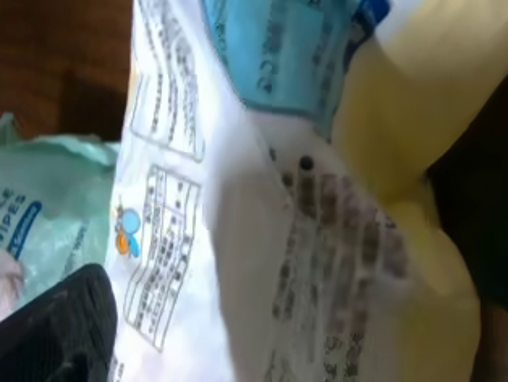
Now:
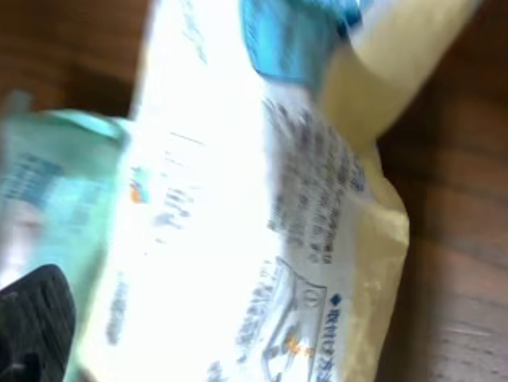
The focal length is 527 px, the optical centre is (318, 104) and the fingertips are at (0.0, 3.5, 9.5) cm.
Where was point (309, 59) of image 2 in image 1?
[309, 70]
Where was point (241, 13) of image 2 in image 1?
[207, 8]
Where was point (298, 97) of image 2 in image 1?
[293, 135]
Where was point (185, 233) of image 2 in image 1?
[175, 301]
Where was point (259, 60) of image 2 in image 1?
[234, 79]
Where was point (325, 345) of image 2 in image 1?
out of view
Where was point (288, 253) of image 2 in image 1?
[296, 364]
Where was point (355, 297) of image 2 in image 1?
out of view
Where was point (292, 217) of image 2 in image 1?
[299, 313]
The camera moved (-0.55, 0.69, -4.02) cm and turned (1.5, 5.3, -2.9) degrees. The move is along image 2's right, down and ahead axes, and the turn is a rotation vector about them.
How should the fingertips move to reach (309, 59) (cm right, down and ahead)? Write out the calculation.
Same point in image 1: (309, 70)
Lens distortion: small
Without the rotation = (309, 70) rotated by (-1.5, -5.3, 2.9) degrees = (261, 82)
Shift in x = 261 − 309 = -48 px
Pixels from centre = 261 − 318 = -57 px
Depth = (focal length × move right − pixels from centre × move ahead) / shift = (527 × (-0.55) − (-57) × (-4.02)) / (-48) = (-289.85 − 229.14) / (-48) = -518.99 / (-48) = 10.8 cm
Right of the camera = (x − centre x) × depth / focal length = (309 − 318) × 10.8 / 527 = -0.2 cm
Down from the camera = (y − centre y) × depth / focal length = (59 − 104) × 10.8 / 527 = -0.9 cm
From the fingertips = (right, down, depth) − fingertips = (-0.2, -0.9, 10.8) − (0.0, 3.5, 9.5) = (-0.2, -4.4, 1.3) cm
Between the fingers? no
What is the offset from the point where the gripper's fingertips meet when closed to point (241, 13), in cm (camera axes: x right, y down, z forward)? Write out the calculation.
Same point in image 1: (207, 8)
Lens distortion: small
Without the rotation = (207, 8) rotated by (-1.5, -5.3, 2.9) degrees = (160, 13)
Shift in x = 160 − 241 = -81 px
Pixels from centre = 160 − 318 = -158 px
Depth = (focal length × move right − pixels from centre × move ahead) / shift = (527 × (-0.55) − (-158) × (-4.02)) / (-81) = (-289.85 − 635.16) / (-81) = -925.01 / (-81) = 11.4 cm
Right of the camera = (x − centre x) × depth / focal length = (241 − 318) × 11.4 / 527 = -1.7 cm
Down from the camera = (y − centre y) × depth / focal length = (13 − 104) × 11.4 / 527 = -2.0 cm
From the fingertips = (right, down, depth) − fingertips = (-1.7, -2.0, 11.4) − (0.0, 3.5, 9.5) = (-1.7, -5.5, 1.9) cm
Between the fingers? no
